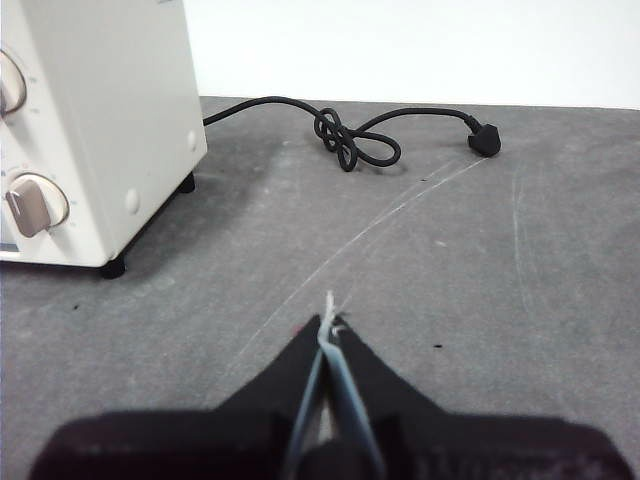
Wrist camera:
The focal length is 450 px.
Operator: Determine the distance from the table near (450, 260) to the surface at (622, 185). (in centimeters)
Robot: 24.6 centimeters
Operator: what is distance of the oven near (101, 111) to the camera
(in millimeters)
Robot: 286 millimeters
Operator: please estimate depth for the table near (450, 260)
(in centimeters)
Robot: 36.2 centimeters
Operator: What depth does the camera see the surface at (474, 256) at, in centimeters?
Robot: 36.6 centimeters
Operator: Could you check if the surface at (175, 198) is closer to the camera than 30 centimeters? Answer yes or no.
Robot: no
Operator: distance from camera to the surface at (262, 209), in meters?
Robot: 0.434 meters
